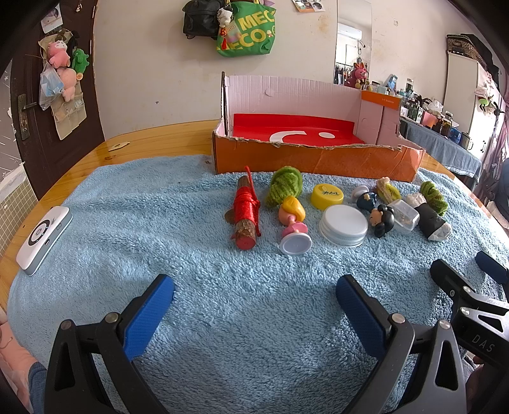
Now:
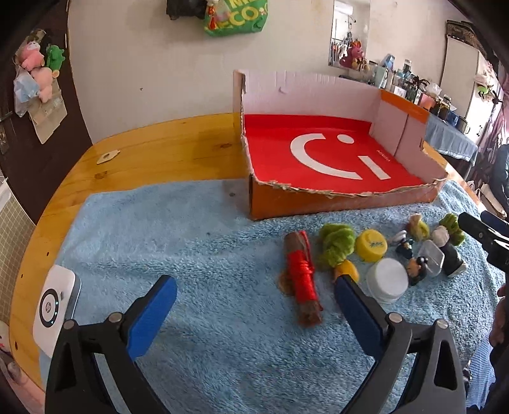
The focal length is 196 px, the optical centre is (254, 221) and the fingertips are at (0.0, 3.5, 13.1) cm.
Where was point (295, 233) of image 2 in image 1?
[245, 176]
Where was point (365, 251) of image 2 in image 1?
[317, 198]
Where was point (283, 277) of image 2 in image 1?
[230, 210]
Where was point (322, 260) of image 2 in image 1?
[268, 198]
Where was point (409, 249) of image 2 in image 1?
[370, 200]
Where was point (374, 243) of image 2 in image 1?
[328, 192]
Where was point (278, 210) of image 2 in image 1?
[238, 166]
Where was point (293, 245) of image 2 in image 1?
[242, 184]
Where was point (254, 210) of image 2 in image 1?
[218, 166]
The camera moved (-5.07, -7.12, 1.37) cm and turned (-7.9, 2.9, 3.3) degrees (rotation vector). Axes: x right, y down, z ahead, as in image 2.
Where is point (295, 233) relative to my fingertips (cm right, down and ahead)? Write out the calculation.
Match in image 1: (245, 176)
Lens distortion: small
Without the rotation = (245, 176) rotated by (7.9, -2.9, -3.3) degrees = (231, 147)
Disparity in y = 147 − 233 = -86 px
Pixels from centre = 147 − 221 = -74 px
Depth = (focal length × move down − pixels from centre × move ahead) ÷ disparity = (196 × (-7.12) − (-74) × 1.37) ÷ (-86) = (-1395.52 − (-101.38)) ÷ (-86) = -1294.14 ÷ (-86) = 15.0 cm
Right of the camera = (x − centre x) × depth ÷ focal length = (295 − 254) × 15.0 ÷ 196 = 3.1 cm
Down from the camera = (y − centre y) × depth ÷ focal length = (233 − 221) × 15.0 ÷ 196 = 0.9 cm
From the fingertips = (right, down, depth) − fingertips = (3.1, 0.9, 15.0) − (0.0, 3.5, 13.1) = (3.1, -2.6, 1.9) cm
Between the fingers? no
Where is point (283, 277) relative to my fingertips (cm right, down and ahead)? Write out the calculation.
Match in image 1: (230, 210)
Lens distortion: small
Without the rotation = (230, 210) rotated by (7.9, -2.9, -3.3) degrees = (218, 184)
Disparity in y = 184 − 277 = -93 px
Pixels from centre = 184 − 221 = -37 px
Depth = (focal length × move down − pixels from centre × move ahead) ÷ disparity = (196 × (-7.12) − (-37) × 1.37) ÷ (-93) = (-1395.52 − (-50.69)) ÷ (-93) = -1344.83 ÷ (-93) = 14.5 cm
Right of the camera ≈ 2.2 cm
Down from the camera ≈ 4.3 cm
From the fingertips = (right, down, depth) − fingertips = (2.2, 4.3, 14.5) − (0.0, 3.5, 13.1) = (2.2, 0.8, 1.4) cm
Between the fingers? maybe
